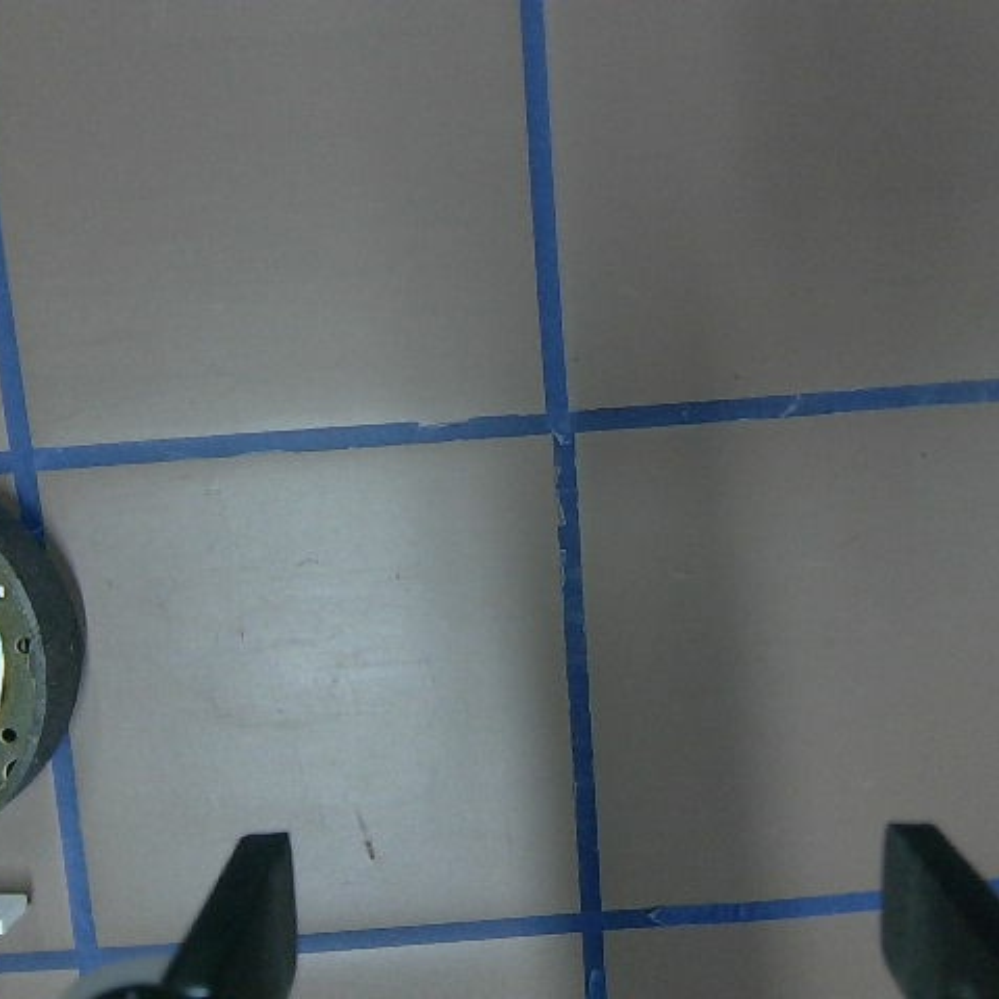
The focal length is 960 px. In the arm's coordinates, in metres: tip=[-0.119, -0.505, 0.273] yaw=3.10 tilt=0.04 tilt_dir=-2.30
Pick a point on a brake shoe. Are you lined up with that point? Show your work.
Brake shoe: pixel (11, 656)
Where the gripper would land: (524, 578)
Error right in the image ≈ -0.225 m
Error up in the image ≈ -0.026 m
Image right, in the arm's axes = (cos(yaw), sin(yaw)) = (cos(3.10), sin(3.10)) = (-0.999, 0.042)
Image up, in the arm's axes = (-sin(yaw), cos(yaw)) = (-0.042, -0.999)
Move = error right × image right + error up × image up = -0.225 × (-0.999, 0.042) + (-0.026) × (-0.042, -0.999) = (0.226, 0.017) m
New position = tip + move = (-0.119, -0.505) + (0.226, 0.017) = (0.107, -0.488) m
Distance to move = √(0.226² + 0.017²) = 0.227 m
Lined up (within 0.02 m)? 0.227 ≥ 0.02, so no
